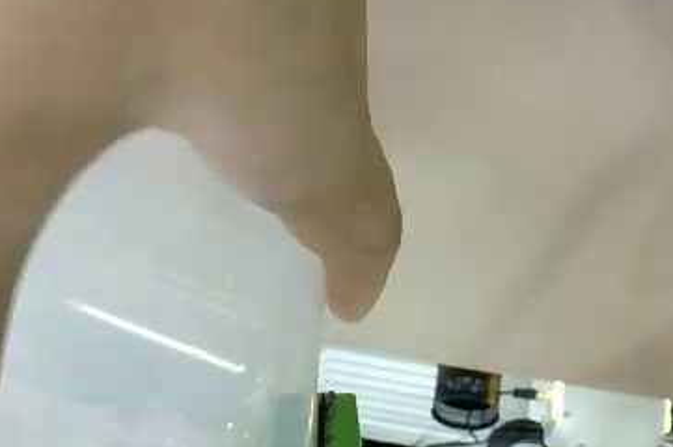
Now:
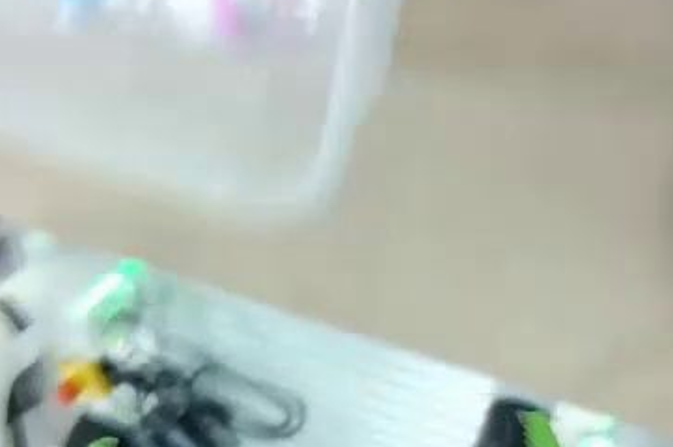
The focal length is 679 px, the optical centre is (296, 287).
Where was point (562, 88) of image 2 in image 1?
[543, 140]
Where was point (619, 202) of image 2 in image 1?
[600, 236]
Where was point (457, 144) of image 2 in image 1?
[417, 193]
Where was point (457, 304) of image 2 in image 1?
[423, 319]
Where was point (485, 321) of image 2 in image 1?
[454, 330]
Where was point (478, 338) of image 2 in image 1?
[447, 342]
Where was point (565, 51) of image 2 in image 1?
[550, 103]
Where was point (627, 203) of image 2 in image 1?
[608, 237]
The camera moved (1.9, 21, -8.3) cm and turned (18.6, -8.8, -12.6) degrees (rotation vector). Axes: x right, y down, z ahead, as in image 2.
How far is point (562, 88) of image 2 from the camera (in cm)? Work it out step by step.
In image 1: (543, 140)
Lens distortion: too large to triangulate
Depth by eye ~ 43.3 cm
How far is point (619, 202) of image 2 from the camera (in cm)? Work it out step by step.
In image 1: (600, 236)
Lens distortion: too large to triangulate
Depth by eye ~ 45.4 cm
